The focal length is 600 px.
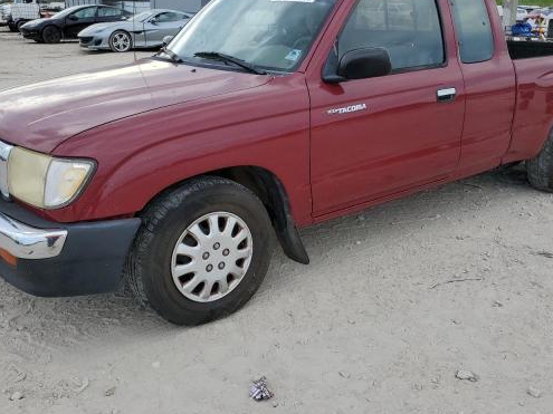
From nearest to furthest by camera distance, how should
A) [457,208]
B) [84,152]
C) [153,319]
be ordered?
[84,152] → [153,319] → [457,208]

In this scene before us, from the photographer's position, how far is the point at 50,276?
275 cm

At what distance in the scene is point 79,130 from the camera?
274 cm

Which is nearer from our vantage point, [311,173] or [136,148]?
[136,148]

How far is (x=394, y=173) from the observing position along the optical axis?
383cm

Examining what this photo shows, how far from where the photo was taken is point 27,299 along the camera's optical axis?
351 cm

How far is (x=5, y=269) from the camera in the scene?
9.60ft

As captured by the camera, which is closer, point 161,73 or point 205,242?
point 205,242

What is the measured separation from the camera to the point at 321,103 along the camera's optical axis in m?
3.30

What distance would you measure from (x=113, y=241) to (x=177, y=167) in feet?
1.47

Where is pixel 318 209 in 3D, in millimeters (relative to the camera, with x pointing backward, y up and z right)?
(-3531, -13, 250)

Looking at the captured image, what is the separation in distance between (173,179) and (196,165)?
0.13 meters

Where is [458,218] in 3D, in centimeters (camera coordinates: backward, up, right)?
(-470, -9, 143)

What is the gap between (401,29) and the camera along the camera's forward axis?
12.5 ft

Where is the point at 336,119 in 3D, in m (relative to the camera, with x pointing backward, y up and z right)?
(-3.39, 0.49, 0.34)

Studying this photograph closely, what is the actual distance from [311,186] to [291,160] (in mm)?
238

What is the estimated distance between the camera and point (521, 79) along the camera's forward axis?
14.5 feet

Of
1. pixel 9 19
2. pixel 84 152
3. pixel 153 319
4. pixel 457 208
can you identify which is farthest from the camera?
pixel 9 19

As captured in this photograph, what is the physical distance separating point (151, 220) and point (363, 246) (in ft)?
5.85

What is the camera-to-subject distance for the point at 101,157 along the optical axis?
105 inches

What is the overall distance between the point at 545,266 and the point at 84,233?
2.86 m

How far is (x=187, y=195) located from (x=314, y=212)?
88cm

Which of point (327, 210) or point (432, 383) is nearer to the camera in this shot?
point (432, 383)
